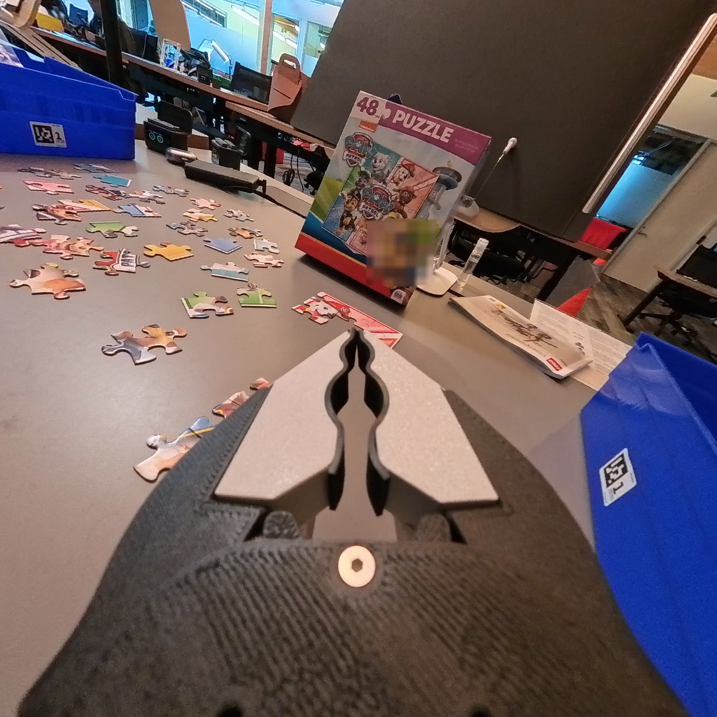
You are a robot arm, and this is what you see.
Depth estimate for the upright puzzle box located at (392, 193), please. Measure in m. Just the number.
0.382
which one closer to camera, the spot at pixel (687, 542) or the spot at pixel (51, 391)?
spot at pixel (687, 542)
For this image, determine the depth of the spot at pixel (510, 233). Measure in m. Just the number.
1.680
